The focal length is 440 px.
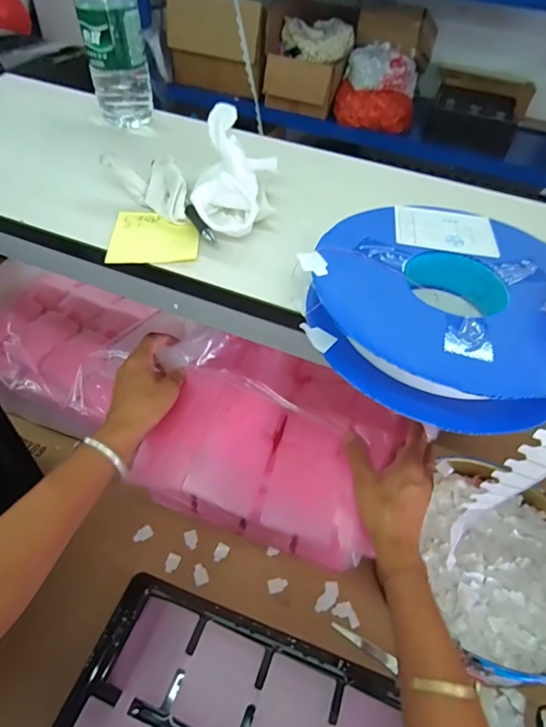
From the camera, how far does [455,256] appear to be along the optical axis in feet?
1.111

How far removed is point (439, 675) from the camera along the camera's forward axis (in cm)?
33.1

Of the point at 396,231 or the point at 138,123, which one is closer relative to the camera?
the point at 396,231

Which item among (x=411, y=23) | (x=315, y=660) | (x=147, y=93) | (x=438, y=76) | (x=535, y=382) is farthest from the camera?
(x=438, y=76)

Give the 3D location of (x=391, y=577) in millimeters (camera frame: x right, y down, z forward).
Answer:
(101, 183, 375)

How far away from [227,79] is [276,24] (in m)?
0.284

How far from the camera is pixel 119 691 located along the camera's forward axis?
451 millimetres

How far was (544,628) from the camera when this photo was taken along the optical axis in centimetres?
58.6

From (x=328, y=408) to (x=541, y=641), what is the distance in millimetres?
419

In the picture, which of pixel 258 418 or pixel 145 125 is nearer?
pixel 258 418

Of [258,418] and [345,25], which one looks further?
[345,25]

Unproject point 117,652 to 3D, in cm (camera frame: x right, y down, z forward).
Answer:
(-17.0, 31.5, 47.8)

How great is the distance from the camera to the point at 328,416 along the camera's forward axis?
0.519 m

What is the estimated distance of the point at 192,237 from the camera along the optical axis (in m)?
0.394

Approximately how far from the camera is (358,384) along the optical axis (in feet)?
0.968

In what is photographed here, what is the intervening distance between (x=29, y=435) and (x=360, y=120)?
5.602 feet

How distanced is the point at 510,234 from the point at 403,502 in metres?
0.257

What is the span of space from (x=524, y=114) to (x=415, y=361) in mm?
2214

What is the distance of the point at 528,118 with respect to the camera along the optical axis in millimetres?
1960

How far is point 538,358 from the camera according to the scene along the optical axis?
268mm

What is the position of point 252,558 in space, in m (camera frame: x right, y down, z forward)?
(-0.031, 0.294, 0.659)

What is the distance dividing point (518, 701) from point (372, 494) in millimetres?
398

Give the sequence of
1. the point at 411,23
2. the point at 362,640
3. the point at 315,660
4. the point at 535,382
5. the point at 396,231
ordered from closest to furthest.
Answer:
the point at 535,382, the point at 396,231, the point at 315,660, the point at 362,640, the point at 411,23
